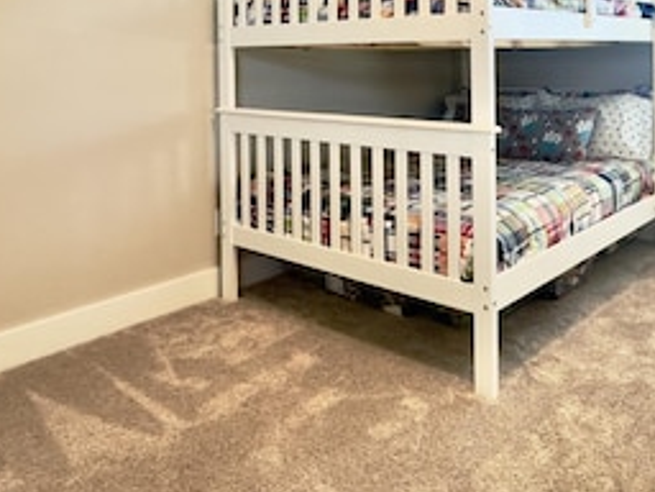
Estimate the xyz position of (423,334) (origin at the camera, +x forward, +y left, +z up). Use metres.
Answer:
(2.55, -0.36, -0.31)

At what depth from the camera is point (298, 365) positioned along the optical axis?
2354 mm

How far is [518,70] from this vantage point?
3.85m

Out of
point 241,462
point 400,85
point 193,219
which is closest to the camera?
point 241,462

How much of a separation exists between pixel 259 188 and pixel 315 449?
116 cm

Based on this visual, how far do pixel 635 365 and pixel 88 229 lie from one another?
1.93m

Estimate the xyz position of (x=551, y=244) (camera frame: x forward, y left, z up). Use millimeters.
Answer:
(2271, -761, 10)

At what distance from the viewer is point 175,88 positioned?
2736 mm

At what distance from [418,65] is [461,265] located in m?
2.03

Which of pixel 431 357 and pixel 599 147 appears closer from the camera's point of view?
pixel 431 357

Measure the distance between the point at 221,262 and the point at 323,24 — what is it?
1.11 metres

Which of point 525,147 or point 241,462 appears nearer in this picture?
point 241,462

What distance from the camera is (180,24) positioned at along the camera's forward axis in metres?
2.70

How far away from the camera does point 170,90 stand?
2724 millimetres

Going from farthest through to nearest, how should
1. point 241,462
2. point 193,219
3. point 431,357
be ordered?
1. point 193,219
2. point 431,357
3. point 241,462

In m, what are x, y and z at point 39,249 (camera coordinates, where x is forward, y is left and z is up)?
(2.50, 0.95, 0.01)

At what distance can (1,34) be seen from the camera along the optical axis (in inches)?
90.3

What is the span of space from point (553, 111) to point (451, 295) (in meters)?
1.59

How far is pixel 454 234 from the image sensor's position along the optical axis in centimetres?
203

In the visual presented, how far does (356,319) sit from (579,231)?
2.97 ft

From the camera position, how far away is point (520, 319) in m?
2.61

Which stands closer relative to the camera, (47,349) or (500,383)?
(500,383)

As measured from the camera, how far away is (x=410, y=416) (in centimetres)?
200
